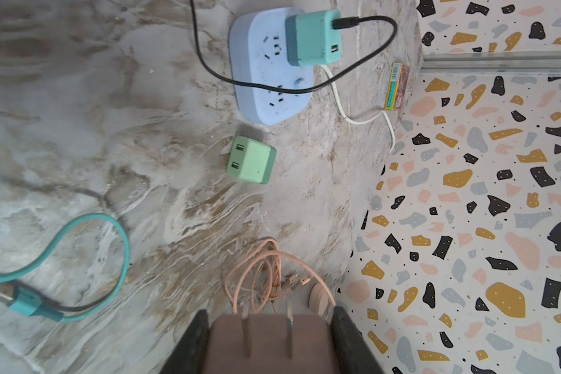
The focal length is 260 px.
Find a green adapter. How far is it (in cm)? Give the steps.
Pixel: (252, 154)
Edges: (230, 154), (273, 166)
Span in pixels = √((273 - 230)² + (166 - 154)²) = 45 px
Physical span ≈ 4.9 cm
Distance = focal length · physical span / span in pixels = 260 · 4.9 / 45 = 28.3 cm
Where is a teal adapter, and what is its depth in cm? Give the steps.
Pixel: (314, 40)
Edges: (286, 40), (341, 35)
Span in pixels = √((341 - 286)² + (40 - 35)²) = 55 px
Physical span ≈ 5.0 cm
Distance = focal length · physical span / span in pixels = 260 · 5.0 / 55 = 23.6 cm
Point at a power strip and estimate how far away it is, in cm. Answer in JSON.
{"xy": [257, 43], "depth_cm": 23.0}
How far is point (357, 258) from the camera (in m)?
0.699
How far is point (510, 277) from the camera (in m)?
0.542
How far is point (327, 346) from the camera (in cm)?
7.8
